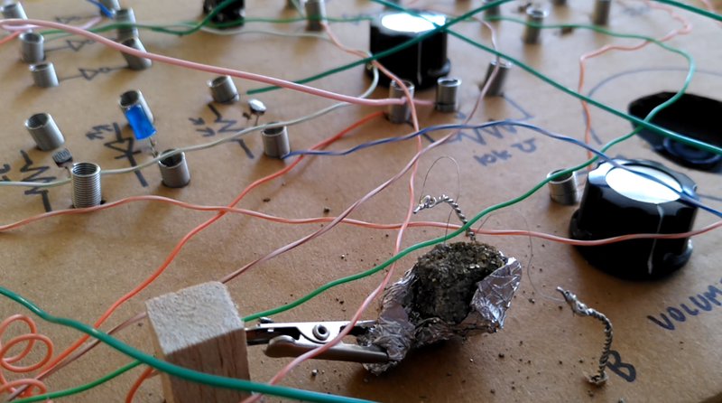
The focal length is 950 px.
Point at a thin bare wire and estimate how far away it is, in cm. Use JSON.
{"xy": [606, 332], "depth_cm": 23.1}
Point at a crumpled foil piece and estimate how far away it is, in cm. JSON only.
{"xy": [437, 328], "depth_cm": 23.0}
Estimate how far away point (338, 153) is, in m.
0.306
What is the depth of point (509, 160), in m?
0.303
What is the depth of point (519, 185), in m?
0.292
